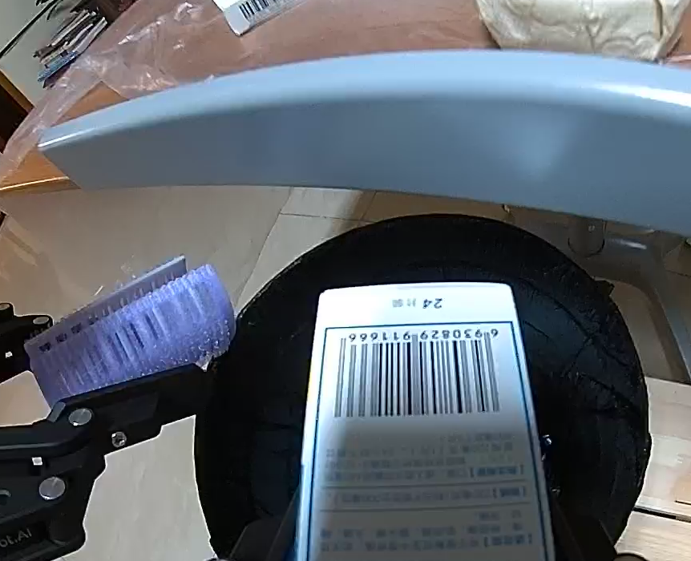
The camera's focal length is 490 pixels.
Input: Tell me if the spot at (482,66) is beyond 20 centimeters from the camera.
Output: No
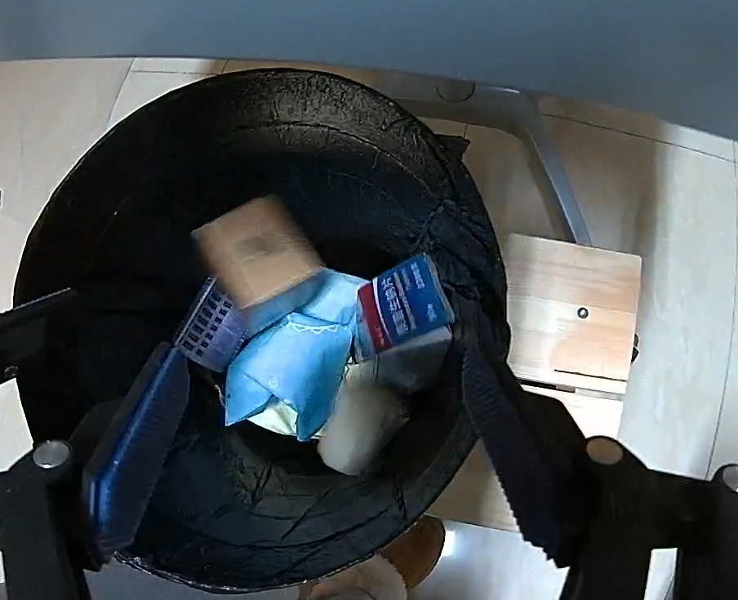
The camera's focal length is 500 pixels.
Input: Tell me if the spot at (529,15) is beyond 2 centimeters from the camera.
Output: Yes
